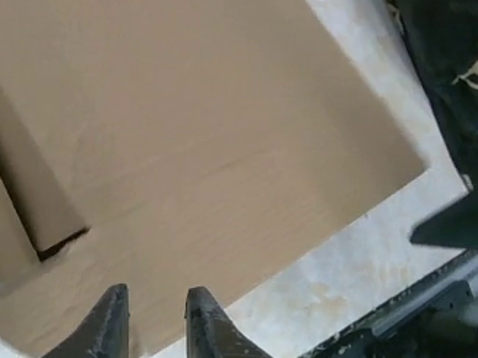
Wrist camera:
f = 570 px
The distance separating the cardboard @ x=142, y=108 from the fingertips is 6.6 inches.
